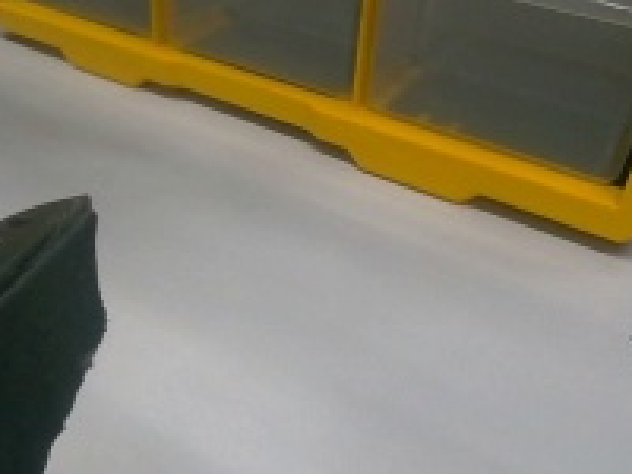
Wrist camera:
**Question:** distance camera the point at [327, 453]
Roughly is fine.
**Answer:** 198 mm

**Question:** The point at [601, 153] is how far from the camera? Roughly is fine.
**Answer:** 270 mm

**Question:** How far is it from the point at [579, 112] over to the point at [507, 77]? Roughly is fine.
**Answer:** 31 mm

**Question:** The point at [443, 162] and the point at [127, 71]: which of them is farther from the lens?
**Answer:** the point at [127, 71]

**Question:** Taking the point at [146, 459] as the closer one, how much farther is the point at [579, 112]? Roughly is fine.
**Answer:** 75 mm

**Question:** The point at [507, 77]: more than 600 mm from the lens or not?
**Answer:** no

